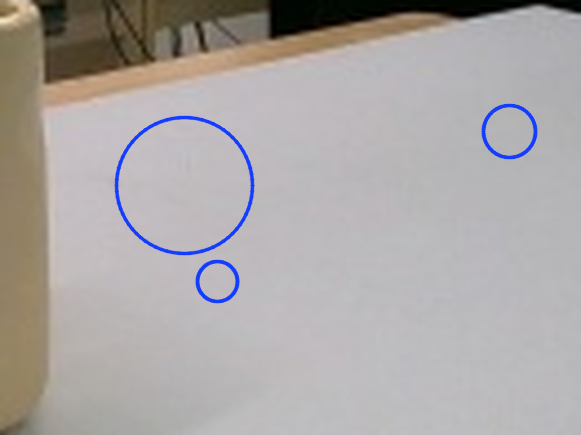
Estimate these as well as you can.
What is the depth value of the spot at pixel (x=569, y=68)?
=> 60.0 centimeters
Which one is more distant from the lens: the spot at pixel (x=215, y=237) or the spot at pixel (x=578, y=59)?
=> the spot at pixel (x=578, y=59)
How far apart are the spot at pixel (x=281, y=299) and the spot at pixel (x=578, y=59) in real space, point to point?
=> 36.3 centimeters
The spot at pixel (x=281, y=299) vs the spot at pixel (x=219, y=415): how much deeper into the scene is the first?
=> 6.1 centimeters
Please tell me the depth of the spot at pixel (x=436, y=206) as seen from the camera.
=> 40.4 centimeters
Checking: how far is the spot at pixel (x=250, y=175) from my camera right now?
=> 42.2 centimeters
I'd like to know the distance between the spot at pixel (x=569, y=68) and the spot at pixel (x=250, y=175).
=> 25.9 centimeters
